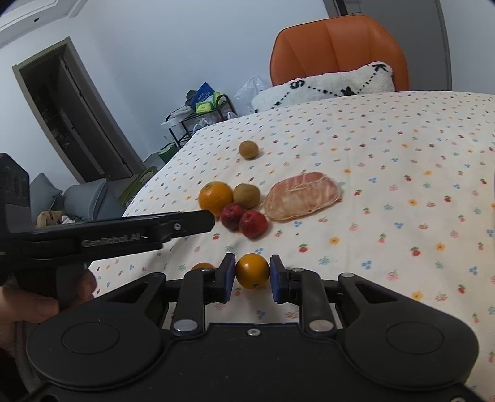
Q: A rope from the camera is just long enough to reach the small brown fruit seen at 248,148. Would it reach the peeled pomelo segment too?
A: yes
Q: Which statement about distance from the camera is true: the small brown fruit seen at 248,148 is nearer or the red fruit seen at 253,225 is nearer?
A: the red fruit is nearer
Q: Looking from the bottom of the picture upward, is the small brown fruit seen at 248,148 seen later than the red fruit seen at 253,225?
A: yes
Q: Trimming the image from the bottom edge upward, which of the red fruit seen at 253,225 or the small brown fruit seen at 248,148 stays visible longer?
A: the small brown fruit
